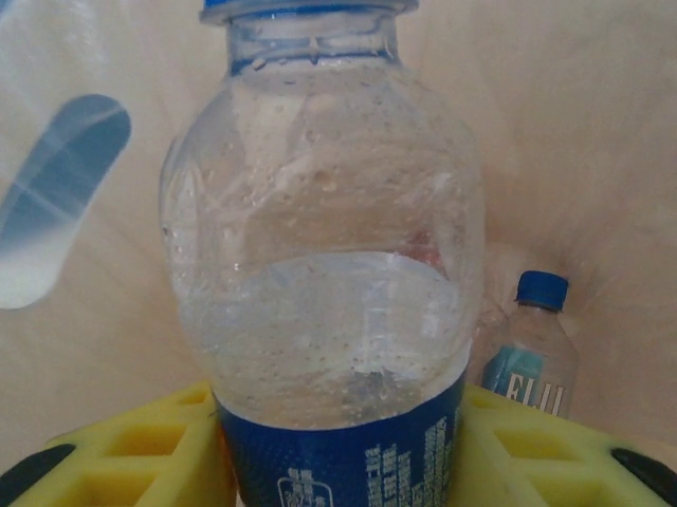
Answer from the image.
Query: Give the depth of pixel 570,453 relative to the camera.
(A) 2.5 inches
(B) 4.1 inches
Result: A
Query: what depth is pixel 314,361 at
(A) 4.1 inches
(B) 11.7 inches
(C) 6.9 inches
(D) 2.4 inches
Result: D
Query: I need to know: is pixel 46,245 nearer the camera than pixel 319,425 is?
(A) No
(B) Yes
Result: A
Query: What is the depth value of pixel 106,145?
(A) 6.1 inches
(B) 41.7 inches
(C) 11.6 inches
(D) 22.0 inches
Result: A
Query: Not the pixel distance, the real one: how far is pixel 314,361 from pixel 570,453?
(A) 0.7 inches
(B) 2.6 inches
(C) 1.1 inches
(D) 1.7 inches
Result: D
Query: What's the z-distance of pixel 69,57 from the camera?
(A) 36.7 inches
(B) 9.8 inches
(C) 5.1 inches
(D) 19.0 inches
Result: C
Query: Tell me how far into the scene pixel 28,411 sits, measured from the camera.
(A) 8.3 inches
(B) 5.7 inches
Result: B
